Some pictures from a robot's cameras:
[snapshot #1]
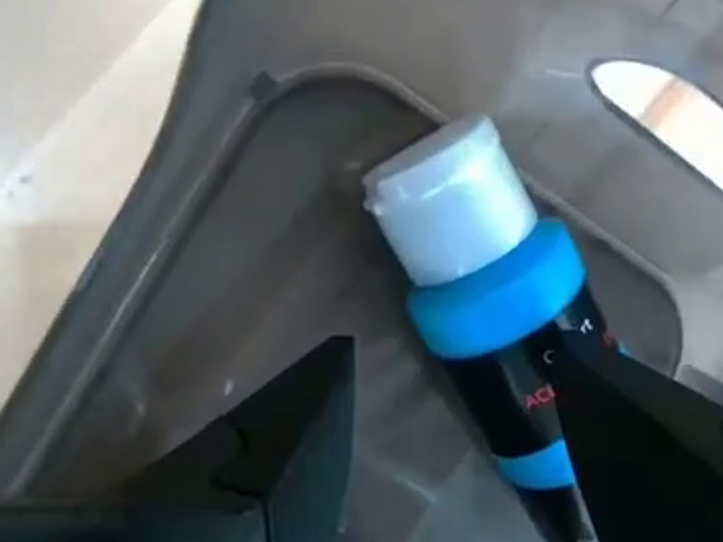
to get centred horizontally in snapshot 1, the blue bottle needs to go left.
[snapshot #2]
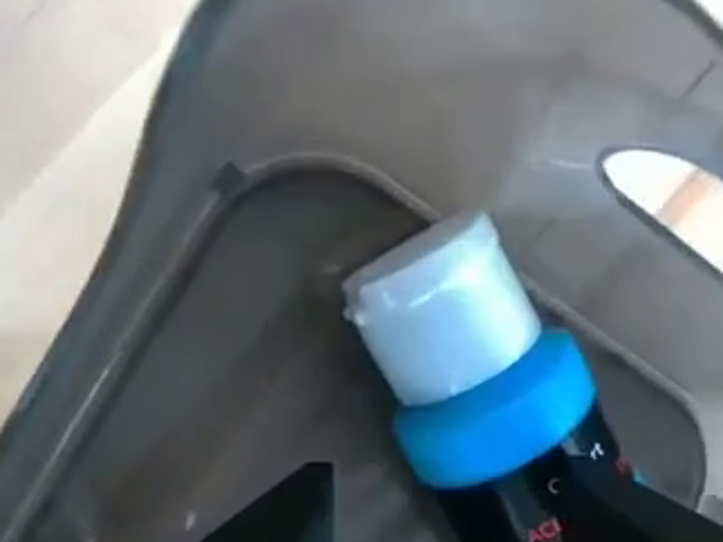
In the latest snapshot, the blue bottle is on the right.
